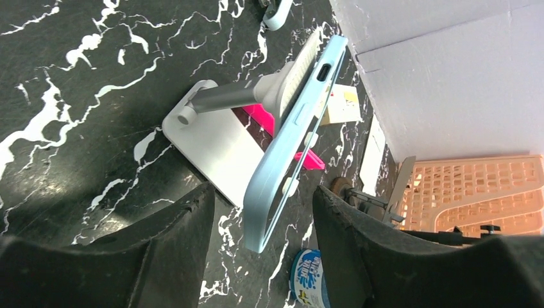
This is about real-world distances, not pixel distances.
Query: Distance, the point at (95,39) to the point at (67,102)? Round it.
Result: 0.05 m
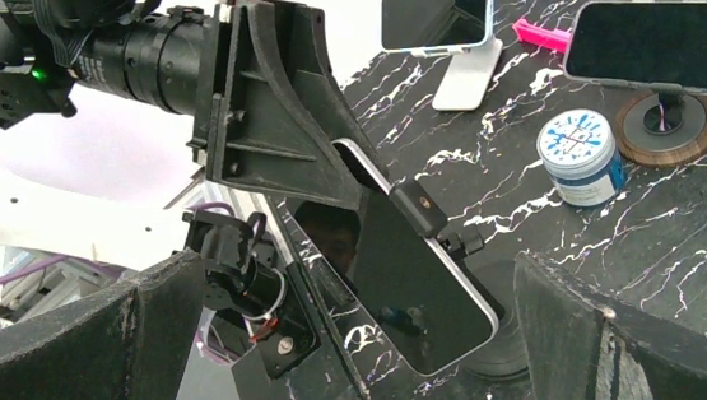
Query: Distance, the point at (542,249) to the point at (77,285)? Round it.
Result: 0.75 m
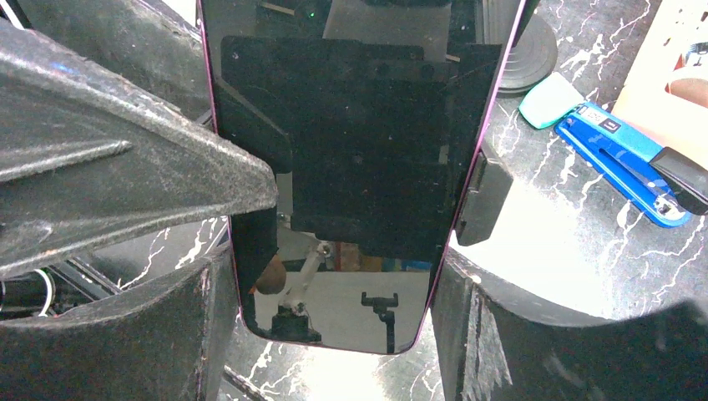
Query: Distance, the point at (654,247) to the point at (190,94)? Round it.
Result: 0.43 m
